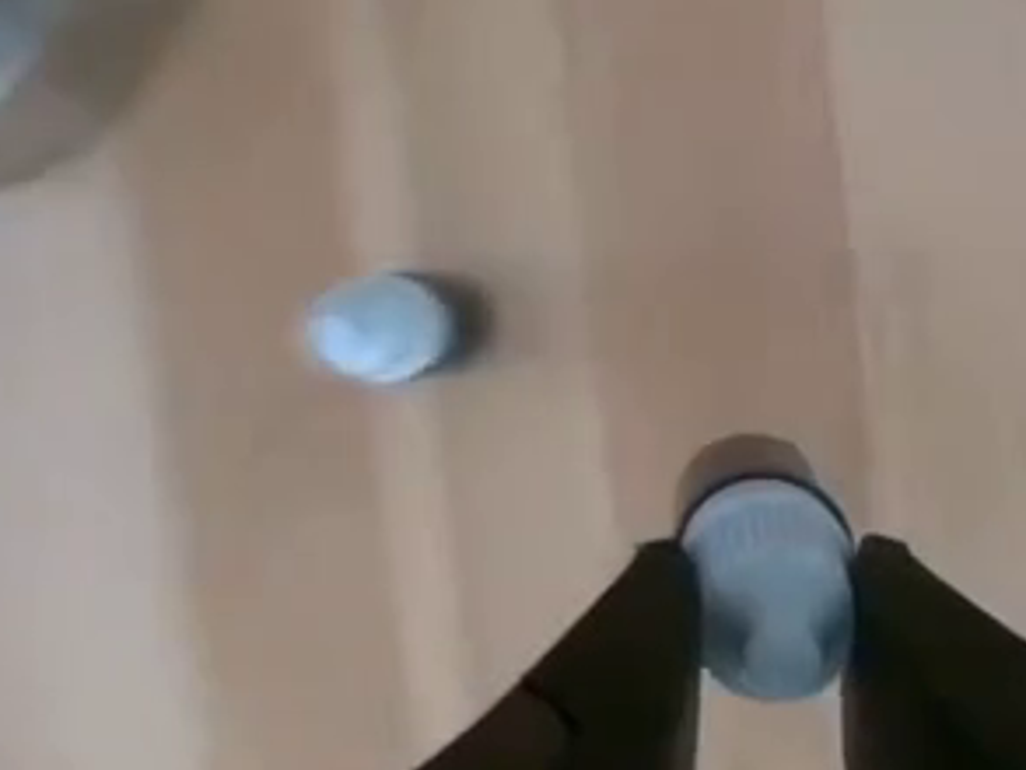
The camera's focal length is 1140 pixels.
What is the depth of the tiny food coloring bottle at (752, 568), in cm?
9.8
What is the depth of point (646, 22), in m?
0.210
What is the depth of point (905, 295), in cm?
20.4
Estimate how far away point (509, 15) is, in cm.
21.4
